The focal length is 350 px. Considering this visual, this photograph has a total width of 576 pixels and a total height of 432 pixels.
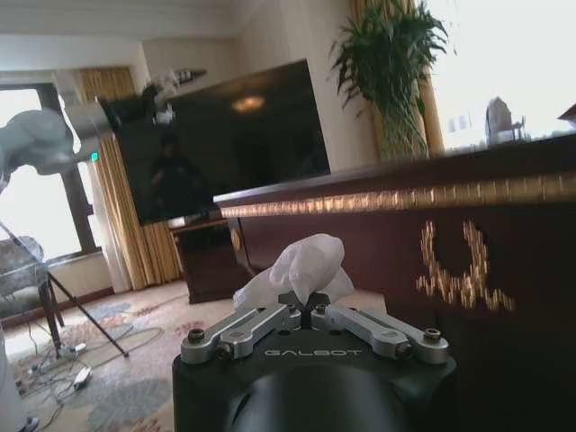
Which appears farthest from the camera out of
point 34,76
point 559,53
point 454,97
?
point 34,76

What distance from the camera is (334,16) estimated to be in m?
2.905

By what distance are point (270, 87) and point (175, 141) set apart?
79.8 centimetres

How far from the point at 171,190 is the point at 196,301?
87.7cm

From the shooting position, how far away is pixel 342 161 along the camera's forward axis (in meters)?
2.952

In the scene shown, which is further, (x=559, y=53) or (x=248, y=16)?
(x=248, y=16)

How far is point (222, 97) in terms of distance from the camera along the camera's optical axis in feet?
8.328

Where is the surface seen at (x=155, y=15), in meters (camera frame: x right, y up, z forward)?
(-1.064, 1.669, 2.876)

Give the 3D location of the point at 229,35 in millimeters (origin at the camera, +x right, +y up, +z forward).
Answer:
(-501, 1680, 3219)

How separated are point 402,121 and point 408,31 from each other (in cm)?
50.1

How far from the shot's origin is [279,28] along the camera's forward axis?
2.712 meters

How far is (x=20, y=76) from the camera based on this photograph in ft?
10.739

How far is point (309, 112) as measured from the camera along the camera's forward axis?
99.84 inches

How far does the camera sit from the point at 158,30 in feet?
9.482

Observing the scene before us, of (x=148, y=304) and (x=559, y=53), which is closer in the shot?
(x=559, y=53)

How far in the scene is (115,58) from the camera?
3.186 metres

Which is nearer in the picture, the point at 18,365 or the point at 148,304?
the point at 18,365

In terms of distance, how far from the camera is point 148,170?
8.582 feet

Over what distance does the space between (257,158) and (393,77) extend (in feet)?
3.470

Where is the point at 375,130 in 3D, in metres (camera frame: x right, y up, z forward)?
(0.790, 0.759, 3.054)

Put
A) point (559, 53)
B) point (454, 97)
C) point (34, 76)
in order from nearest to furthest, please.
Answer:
point (559, 53)
point (454, 97)
point (34, 76)

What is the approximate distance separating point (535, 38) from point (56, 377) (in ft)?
11.015

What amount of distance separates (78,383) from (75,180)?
231.7cm
